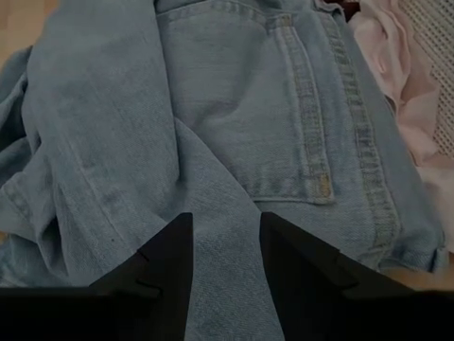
**Question:** Gripper fingertips — closer to the denim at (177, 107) or the pale pink-white garment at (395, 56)?
**Answer:** The denim

